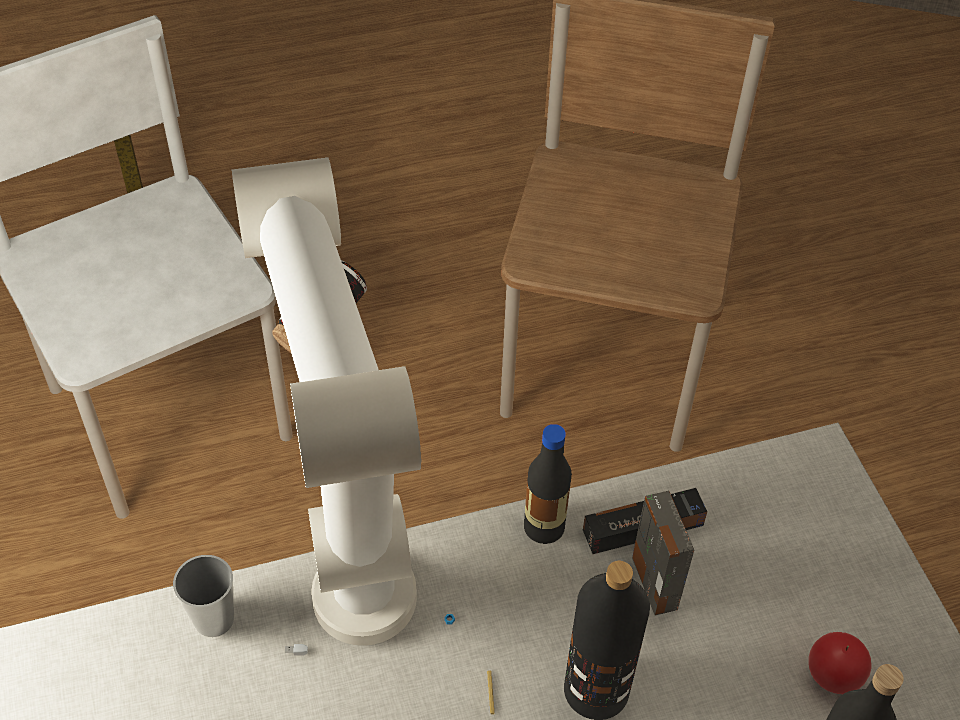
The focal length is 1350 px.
Tell me how far into the scene the point at (231, 560) sits, measured from the camera. Measure in m. Number only.
Answer:
2.75
Which of these is closer to the viewer: the cup located at (204, 589) or the point at (212, 86)?
Answer:
cup located at (204, 589)
What depth would a depth sensor at the camera report for the bottle located at (548, 489), in m? Number only.
Answer:
1.84
What distance separates the box located at (662, 552) from the camera, in m? Number only.
Answer:
1.78
Estimate how far from the lens the point at (211, 614) is. Measure in m. Number only.
Answer:
1.78
Which is further off, the point at (515, 497) or the point at (129, 693)?
Answer:
point at (515, 497)
What is the distance between the camera and the point at (190, 258), in m? Number only.
Answer:
2.64
How much is the distance from the point at (212, 86) to the bottle located at (548, 489), in m? Number only.
Answer:
2.21
